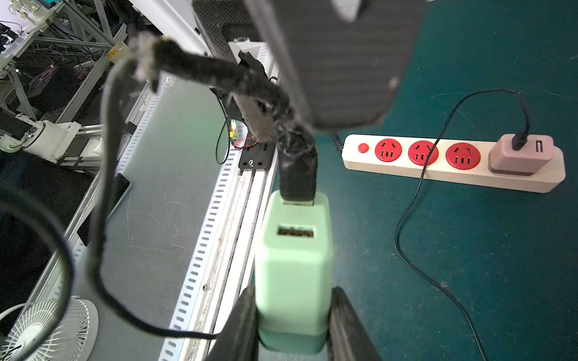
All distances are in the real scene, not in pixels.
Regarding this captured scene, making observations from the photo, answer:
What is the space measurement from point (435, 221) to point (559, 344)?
146 mm

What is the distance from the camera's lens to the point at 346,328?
7.5 centimetres

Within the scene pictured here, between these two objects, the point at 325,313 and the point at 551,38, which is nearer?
the point at 325,313

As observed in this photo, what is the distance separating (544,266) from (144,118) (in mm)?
895

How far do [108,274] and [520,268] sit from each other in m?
0.683

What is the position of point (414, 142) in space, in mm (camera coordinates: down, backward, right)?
(-52, -337, 184)

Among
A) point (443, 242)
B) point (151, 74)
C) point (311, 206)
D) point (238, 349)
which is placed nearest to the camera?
point (151, 74)

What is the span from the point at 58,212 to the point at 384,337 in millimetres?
829

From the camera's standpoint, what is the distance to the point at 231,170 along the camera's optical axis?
480mm

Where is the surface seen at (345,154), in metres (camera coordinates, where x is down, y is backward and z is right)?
(-0.040, -0.371, 0.092)

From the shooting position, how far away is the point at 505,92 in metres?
0.352

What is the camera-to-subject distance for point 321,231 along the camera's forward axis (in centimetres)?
7.9

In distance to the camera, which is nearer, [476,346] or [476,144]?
[476,346]

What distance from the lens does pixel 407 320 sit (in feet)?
0.927

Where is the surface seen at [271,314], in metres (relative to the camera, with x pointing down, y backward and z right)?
(0.041, -0.078, -0.006)

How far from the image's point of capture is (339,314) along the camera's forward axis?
0.271 feet

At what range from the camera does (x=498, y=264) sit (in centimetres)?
27.4

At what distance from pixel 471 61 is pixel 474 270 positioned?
12.94 inches

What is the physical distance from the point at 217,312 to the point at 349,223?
0.242m

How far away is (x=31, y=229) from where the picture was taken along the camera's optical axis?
0.612m

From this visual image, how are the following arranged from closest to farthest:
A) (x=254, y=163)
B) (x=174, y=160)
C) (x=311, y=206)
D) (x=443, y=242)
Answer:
(x=311, y=206) < (x=443, y=242) < (x=254, y=163) < (x=174, y=160)

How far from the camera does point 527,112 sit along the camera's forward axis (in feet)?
1.072

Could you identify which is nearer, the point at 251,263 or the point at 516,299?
the point at 516,299
